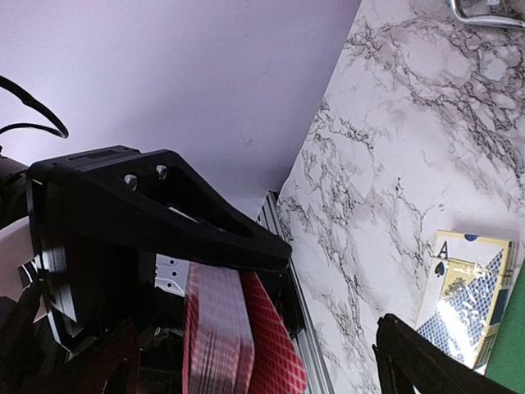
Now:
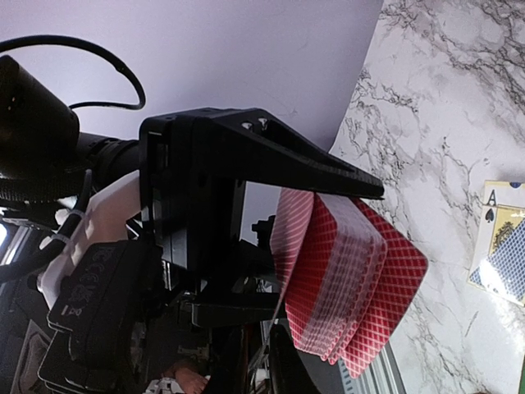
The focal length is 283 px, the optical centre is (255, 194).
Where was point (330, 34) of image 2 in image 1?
[292, 62]
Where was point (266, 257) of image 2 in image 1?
[177, 311]
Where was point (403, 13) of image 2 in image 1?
[367, 43]
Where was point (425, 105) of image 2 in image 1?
[381, 142]
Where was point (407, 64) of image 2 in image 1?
[366, 97]
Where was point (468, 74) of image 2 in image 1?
[429, 110]
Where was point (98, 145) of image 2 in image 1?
[13, 178]
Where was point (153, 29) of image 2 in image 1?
[113, 48]
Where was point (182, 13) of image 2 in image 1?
[142, 32]
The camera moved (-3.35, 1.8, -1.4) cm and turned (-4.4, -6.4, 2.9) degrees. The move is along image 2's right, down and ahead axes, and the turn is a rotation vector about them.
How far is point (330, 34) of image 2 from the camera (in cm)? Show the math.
Same point in image 1: (292, 62)
Lens distortion: too large to triangulate
Estimated depth ≈ 44.4 cm
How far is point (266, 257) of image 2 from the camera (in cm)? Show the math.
Same point in image 1: (177, 311)
Lens distortion: too large to triangulate
Estimated depth ≈ 17.5 cm
